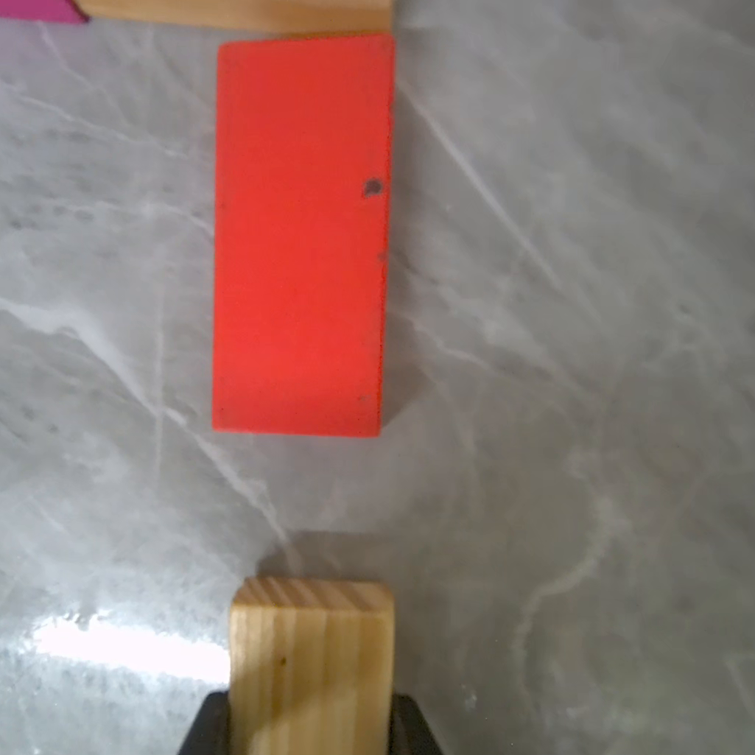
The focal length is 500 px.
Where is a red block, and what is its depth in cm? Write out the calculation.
Position in the image: (306, 93)
Edge pixels: (216, 230), (387, 235)
Size in the image = √((387 - 216)² + (235 - 230)²) = 171 px
Real size ≈ 2.9 cm
Distance from the camera = focal length · real size / size in the image = 500 · 2.9 / 171 = 8.5 cm
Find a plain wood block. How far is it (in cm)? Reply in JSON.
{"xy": [311, 630], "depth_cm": 8.7}
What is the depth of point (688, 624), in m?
0.095
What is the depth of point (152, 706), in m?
0.109
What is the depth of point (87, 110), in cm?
10.0
